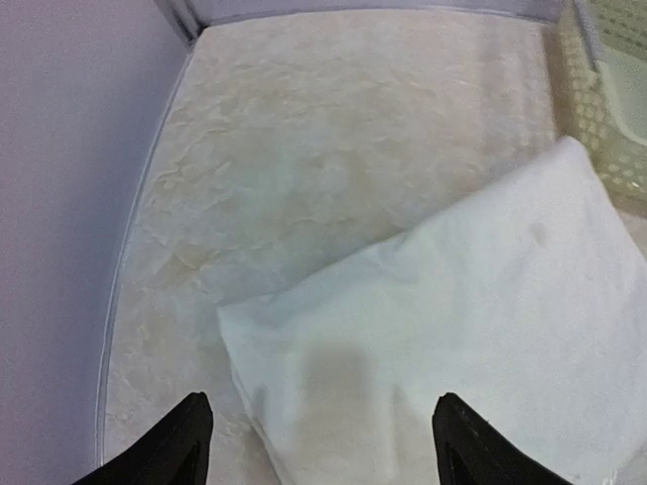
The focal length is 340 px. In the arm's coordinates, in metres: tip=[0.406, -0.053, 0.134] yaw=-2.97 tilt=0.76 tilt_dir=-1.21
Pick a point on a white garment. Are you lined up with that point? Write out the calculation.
White garment: pixel (509, 305)
Spot straight below the gripper: (355, 378)
Offset right in the picture ≈ 0.100 m
Offset up in the picture ≈ 0.039 m
Picture right, in the arm's axes = (cos(yaw), sin(yaw)) = (cos(-2.97), sin(-2.97)) = (-0.985, -0.171)
Picture up, in the arm's axes = (-sin(yaw), cos(yaw)) = (0.171, -0.985)
Move = offset right × picture right + offset up × picture up = 0.100 × (-0.985, -0.171) + 0.039 × (0.171, -0.985) = (-0.092, -0.056) m
New position = tip + move = (0.406, -0.053) + (-0.092, -0.056) = (0.314, -0.109) m
Distance to move = √((-0.092)² + (-0.056)²) = 0.108 m
Lined up (within 0.02 m)? 0.108 ≥ 0.02, so no
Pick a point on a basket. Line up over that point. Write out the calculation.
Basket: pixel (596, 85)
Spot straight below the gripper: (355, 378)
Offset right in the picture ≈ 0.193 m
Offset up in the picture ≈ 0.184 m
Picture right, in the arm's axes = (cos(yaw), sin(yaw)) = (cos(-2.97), sin(-2.97)) = (-0.985, -0.171)
Picture up, in the arm's axes = (-sin(yaw), cos(yaw)) = (0.171, -0.985)
Move = offset right × picture right + offset up × picture up = 0.193 × (-0.985, -0.171) + 0.184 × (0.171, -0.985) = (-0.159, -0.214) m
New position = tip + move = (0.406, -0.053) + (-0.159, -0.214) = (0.247, -0.267) m
Distance to move = √((-0.159)² + (-0.214)²) = 0.267 m
Lined up already (within 0.02 m)? 0.267 ≥ 0.02, so no
